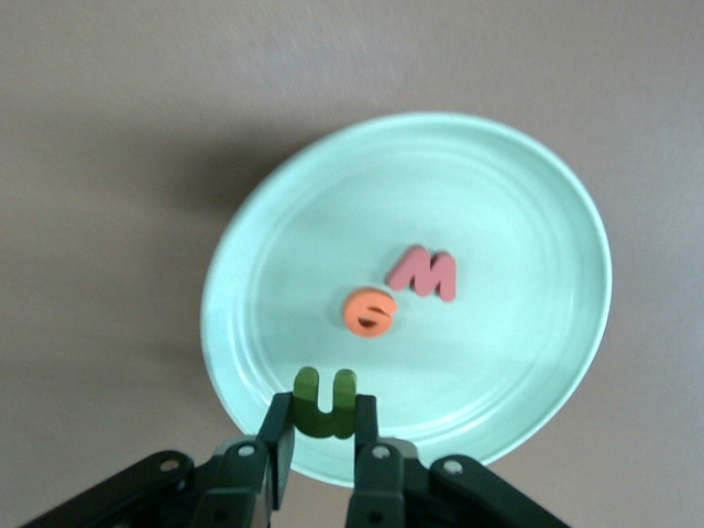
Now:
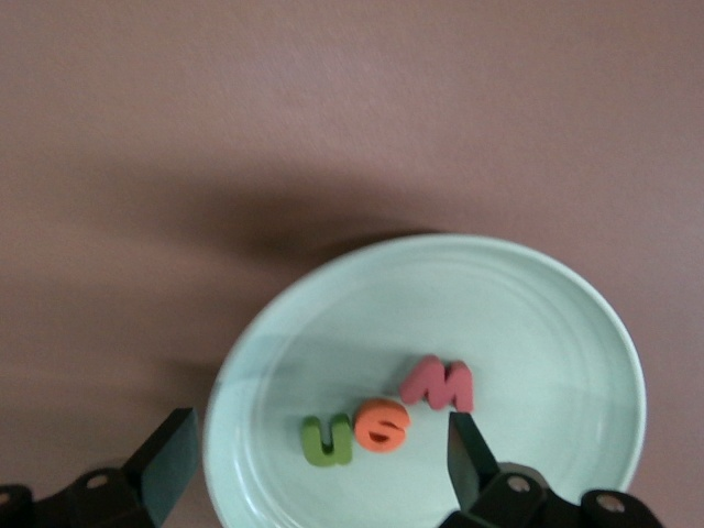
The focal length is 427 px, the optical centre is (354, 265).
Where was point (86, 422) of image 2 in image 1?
[86, 310]
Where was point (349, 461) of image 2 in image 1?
[339, 346]
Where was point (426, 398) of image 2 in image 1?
[412, 285]
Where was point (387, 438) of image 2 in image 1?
[375, 323]
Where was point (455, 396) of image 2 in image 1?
[440, 284]
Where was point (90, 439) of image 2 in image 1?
[91, 326]
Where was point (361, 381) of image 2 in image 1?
[351, 269]
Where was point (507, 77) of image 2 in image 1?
out of view
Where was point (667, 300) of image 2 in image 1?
[637, 197]
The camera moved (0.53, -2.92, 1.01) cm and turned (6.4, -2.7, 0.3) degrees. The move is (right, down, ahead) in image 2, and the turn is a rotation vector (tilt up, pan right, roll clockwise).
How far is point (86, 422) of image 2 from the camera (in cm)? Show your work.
Match in image 1: (86, 310)
Lens distortion: small
Corrected for the turn = (86, 310) rotated by (-6.4, 2.7, -0.3) degrees = (109, 358)
Shift in y = 358 - 422 = -64 px
Pixels from centre = 358 - 265 = 93 px
Depth = (focal length · move down - pixels from centre · move ahead) / shift = (427 · (-2.92) - 93 · 1.01) / (-64) = (-1246.84 - 93.93) / (-64) = -1340.77 / (-64) = 20.9 cm
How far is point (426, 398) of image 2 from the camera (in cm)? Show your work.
Match in image 1: (412, 285)
Lens distortion: small
Corrected for the turn = (412, 285) rotated by (-6.4, 2.7, -0.3) degrees = (434, 333)
Shift in y = 333 - 398 = -65 px
Pixels from centre = 333 - 265 = 68 px
Depth = (focal length · move down - pixels from centre · move ahead) / shift = (427 · (-2.92) - 68 · 1.01) / (-65) = (-1246.84 - 68.68) / (-65) = -1315.52 / (-65) = 20.2 cm
